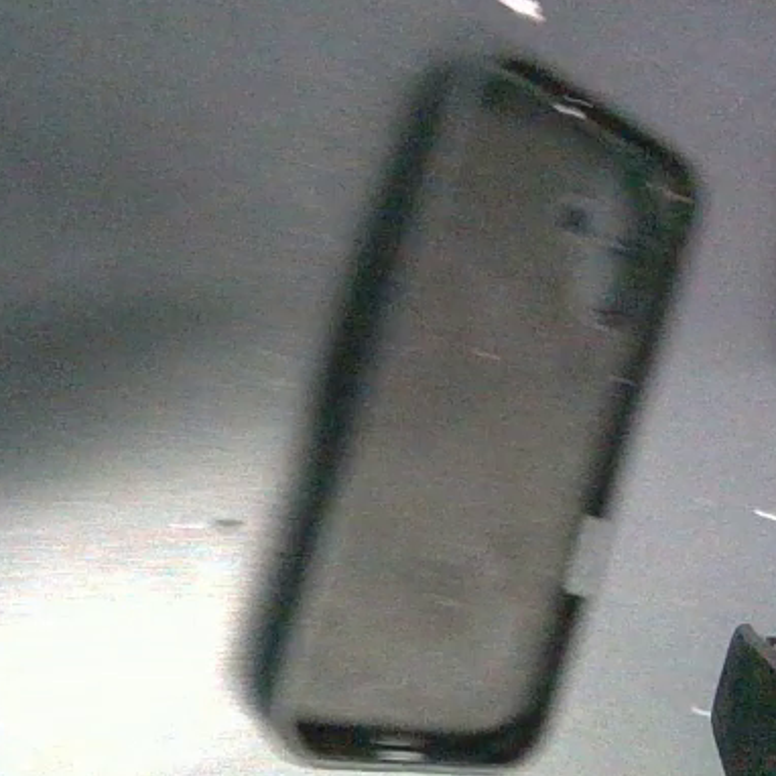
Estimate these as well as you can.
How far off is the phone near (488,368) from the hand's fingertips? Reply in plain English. The phone near (488,368) sits 9.8 cm from the gripper's fingertips.
